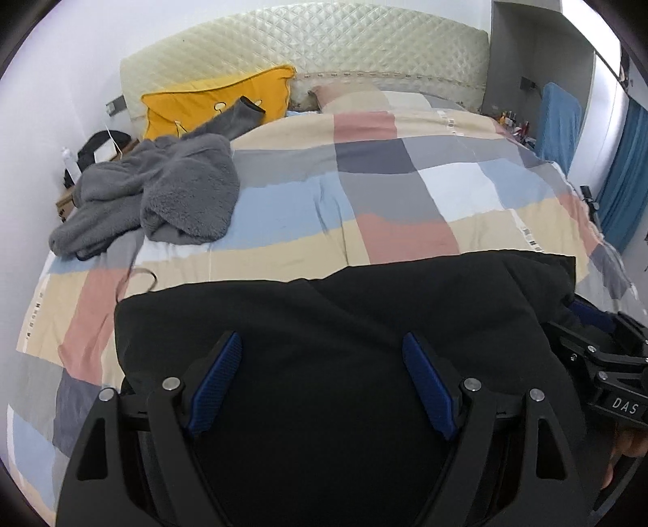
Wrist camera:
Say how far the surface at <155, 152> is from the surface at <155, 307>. 0.663 metres.
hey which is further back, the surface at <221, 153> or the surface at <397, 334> The surface at <221, 153>.
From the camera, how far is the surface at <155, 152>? 0.547 metres.
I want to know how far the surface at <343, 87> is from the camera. 0.786 metres.
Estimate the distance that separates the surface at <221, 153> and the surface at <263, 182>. 0.121 metres.
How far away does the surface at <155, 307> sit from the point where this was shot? 0.129 metres.
